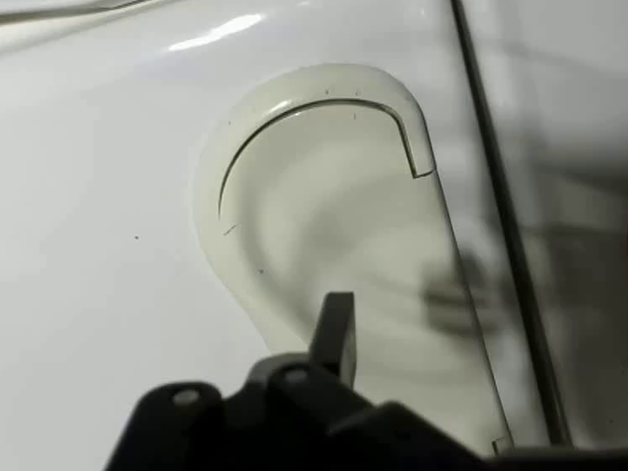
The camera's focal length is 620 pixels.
Please report the distance between the lens and point (437, 238). Use centimetres.
Answer:
35.0
point (294, 390) or point (136, 213) nearer to camera
Answer:
point (294, 390)
depth from camera for point (597, 64)
Use centimetres.
Answer:
31.0
how far between point (597, 64) and point (294, 390)
Use centimetres.
Answer:
27.7
how far apart point (437, 238) and point (136, 213)
Use centimetres.
Answer:
16.5
Is distance camera to point (197, 329) smaller than 20 cm?
Answer:
nope
Distance of point (110, 141) from the lens? Use centimetres.
Answer:
33.5
